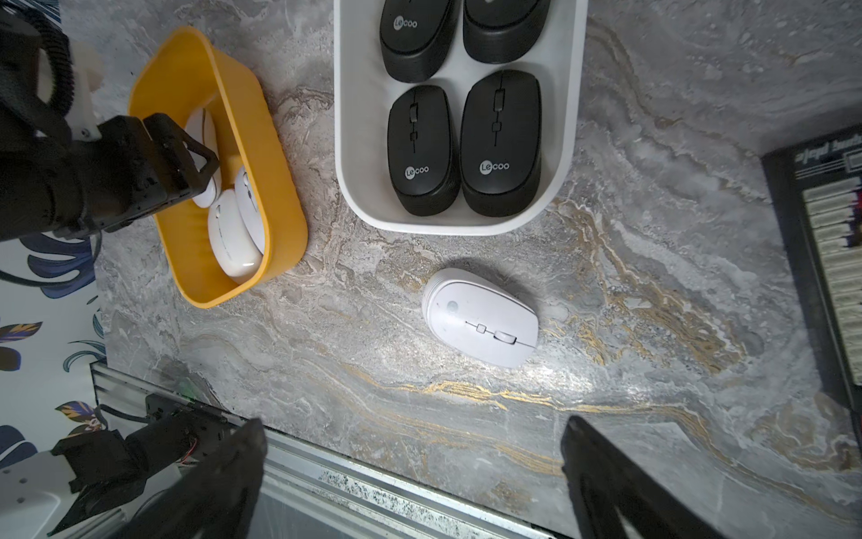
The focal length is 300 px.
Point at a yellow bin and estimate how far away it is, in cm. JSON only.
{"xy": [190, 77], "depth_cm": 34.1}
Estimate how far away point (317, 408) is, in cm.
35.4
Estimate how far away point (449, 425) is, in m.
0.290
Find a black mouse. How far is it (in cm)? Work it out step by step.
Location: (501, 124)
Opposite edges: (461, 142), (540, 143)
Apparent size = sqrt((540 - 461)^2 + (143 - 142)^2) = 79 px
Physical size ≈ 5.6 cm
Depth = focal length * physical size / apparent size = 300 * 5.6 / 79 = 21.3 cm
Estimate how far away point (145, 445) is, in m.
0.408
